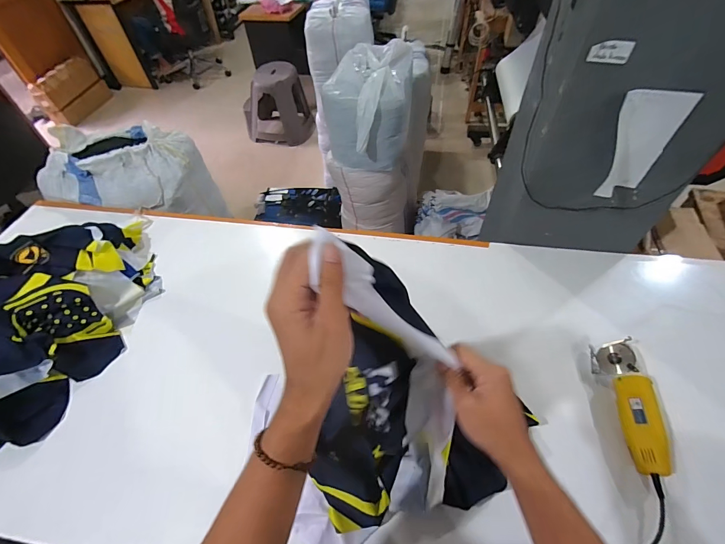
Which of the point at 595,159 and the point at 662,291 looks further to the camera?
the point at 662,291

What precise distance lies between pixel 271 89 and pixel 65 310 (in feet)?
7.141

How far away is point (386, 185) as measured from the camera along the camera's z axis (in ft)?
4.897

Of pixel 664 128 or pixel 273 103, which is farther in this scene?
pixel 273 103

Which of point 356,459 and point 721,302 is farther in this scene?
point 721,302

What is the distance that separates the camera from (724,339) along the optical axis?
78.1 cm

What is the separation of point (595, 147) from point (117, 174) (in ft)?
4.105

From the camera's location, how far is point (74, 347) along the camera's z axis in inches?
29.97

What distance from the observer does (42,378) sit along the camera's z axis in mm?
723

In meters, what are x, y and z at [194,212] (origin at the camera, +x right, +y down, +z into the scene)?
(-0.563, -0.200, 1.167)

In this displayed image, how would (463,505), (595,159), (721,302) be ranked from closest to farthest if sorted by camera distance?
(463,505) < (595,159) < (721,302)

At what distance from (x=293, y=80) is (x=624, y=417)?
2.551 metres

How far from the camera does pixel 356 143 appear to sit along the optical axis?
51.27 inches

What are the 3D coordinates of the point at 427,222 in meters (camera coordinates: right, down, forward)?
(0.320, -0.244, 1.717)

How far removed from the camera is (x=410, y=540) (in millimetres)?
580

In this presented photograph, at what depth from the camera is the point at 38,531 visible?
2.130 ft

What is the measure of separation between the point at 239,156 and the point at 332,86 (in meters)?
1.618

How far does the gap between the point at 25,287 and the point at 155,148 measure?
0.519 metres

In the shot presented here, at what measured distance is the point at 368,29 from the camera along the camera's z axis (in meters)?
1.710

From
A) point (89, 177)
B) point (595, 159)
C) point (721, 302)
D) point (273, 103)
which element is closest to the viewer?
point (595, 159)

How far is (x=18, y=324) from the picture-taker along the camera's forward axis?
72.0cm

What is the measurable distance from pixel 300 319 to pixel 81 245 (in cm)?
83.8

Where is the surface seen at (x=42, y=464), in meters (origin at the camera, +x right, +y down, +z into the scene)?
(-0.634, 0.382, 0.690)
